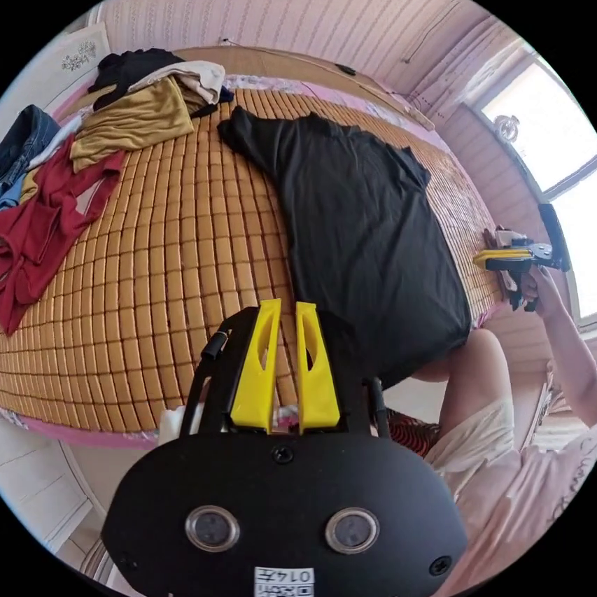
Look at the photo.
Which of the bamboo mat at (183, 251) and the black short-sleeve shirt at (365, 230) is the camera farther from?
=> the black short-sleeve shirt
How far apart are the spot at (338, 190) and the black short-sleeve shirt at (365, 230) in real space, point to point?
=> 4.0 inches
Let me know the depth of the spot at (142, 404).
=> 7.3 inches
